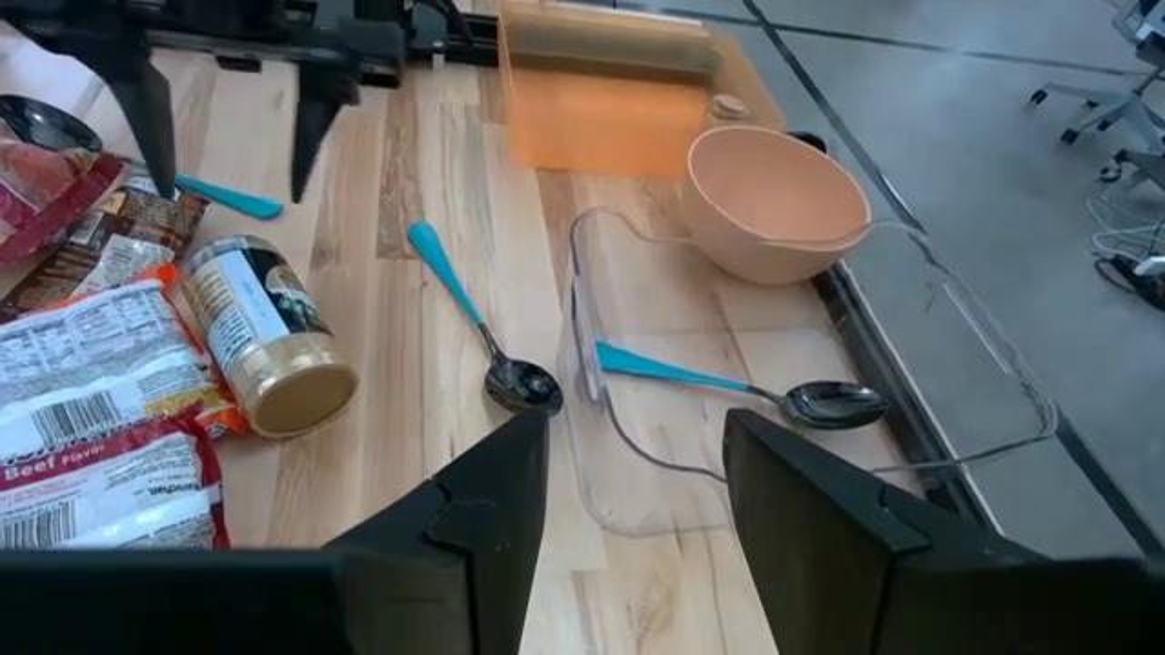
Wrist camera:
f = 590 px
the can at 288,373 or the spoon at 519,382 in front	The can
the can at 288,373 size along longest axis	12.0 cm
